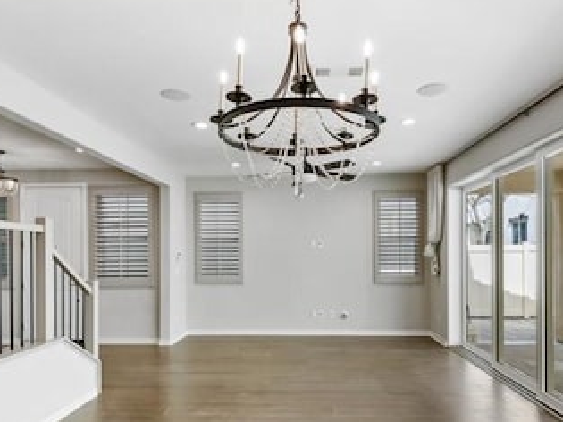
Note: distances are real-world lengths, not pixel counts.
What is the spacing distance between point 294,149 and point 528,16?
1.53 meters

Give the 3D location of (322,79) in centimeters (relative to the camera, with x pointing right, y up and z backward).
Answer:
(31, 97, -350)

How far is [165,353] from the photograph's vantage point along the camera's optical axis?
6.30 meters

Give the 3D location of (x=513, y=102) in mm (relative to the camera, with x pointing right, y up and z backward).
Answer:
(2122, 960, -4177)

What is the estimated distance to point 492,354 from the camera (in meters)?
5.27

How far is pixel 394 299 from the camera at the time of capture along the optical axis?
24.6ft

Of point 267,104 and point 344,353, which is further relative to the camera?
point 344,353

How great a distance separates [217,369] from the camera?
5.33 m

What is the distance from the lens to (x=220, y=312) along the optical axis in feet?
25.1

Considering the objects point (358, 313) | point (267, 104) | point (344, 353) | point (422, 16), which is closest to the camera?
point (267, 104)

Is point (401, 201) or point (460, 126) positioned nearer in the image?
point (460, 126)

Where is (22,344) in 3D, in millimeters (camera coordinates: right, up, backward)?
(-2092, -1092, -3567)

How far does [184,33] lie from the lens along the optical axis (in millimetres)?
2873

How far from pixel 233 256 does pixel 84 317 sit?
3.32 metres

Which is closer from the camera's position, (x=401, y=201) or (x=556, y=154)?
(x=556, y=154)

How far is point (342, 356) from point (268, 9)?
15.1 ft

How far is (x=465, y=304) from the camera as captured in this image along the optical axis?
254 inches

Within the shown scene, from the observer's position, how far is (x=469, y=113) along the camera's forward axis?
4.48 meters

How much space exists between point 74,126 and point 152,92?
95 centimetres

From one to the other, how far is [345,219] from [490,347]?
311 cm

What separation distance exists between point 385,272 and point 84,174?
5141mm

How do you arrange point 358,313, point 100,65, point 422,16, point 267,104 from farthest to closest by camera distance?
1. point 358,313
2. point 100,65
3. point 422,16
4. point 267,104

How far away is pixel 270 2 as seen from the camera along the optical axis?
252 centimetres
